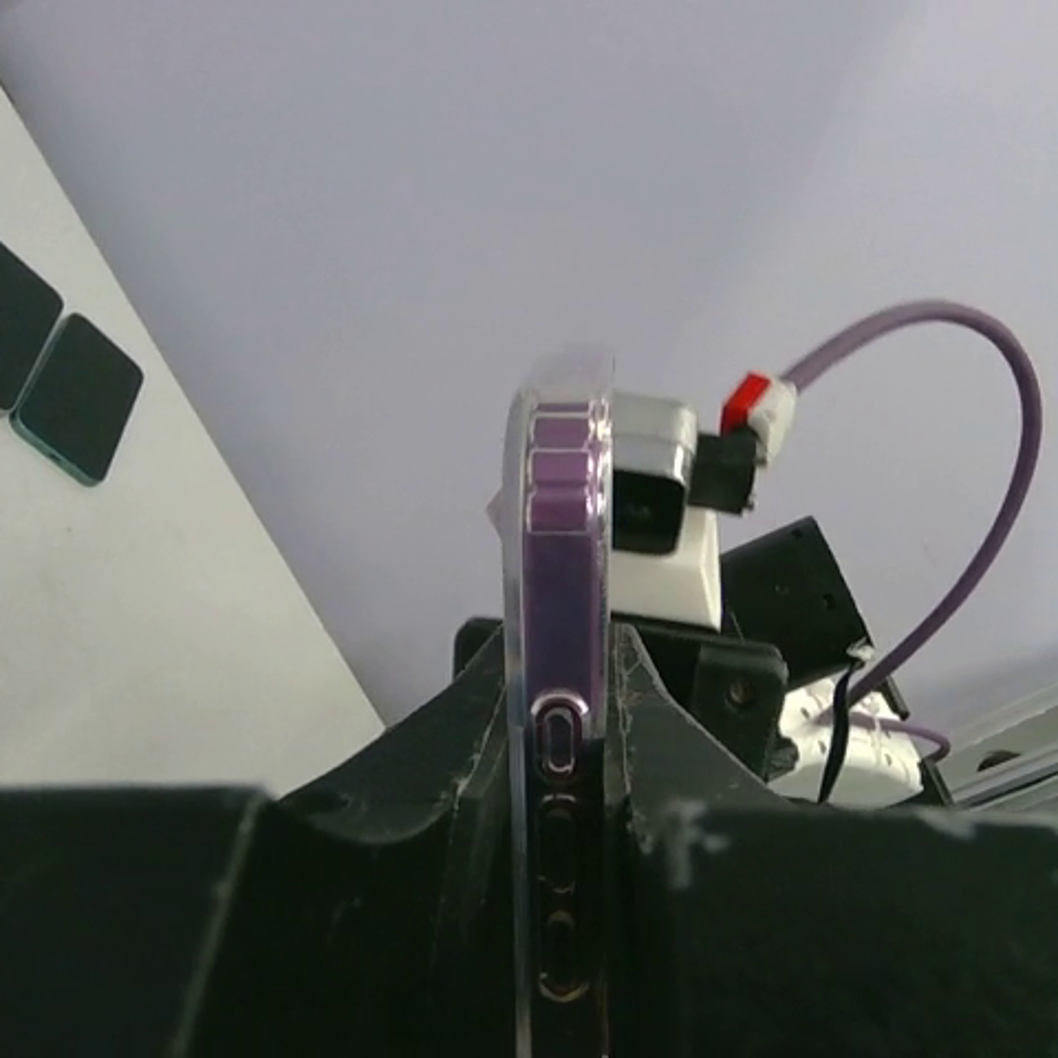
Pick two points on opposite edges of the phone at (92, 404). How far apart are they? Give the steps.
Real size ~ 7.2 cm
Edge pixels: (35, 374), (127, 423)
Size in pixels = sqrt((127 - 35)**2 + (423 - 374)**2) = 104 px
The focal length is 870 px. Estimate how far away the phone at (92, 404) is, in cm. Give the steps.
Distance from the camera = focal length * real size / size in pixels = 870 * 7.2 / 104 = 60.2 cm
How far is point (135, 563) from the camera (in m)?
0.613
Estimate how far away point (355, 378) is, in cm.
81.0
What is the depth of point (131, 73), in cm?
74.6
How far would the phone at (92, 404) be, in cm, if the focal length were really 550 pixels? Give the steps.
Distance from the camera = focal length * real size / size in pixels = 550 * 7.2 / 104 = 38.1 cm
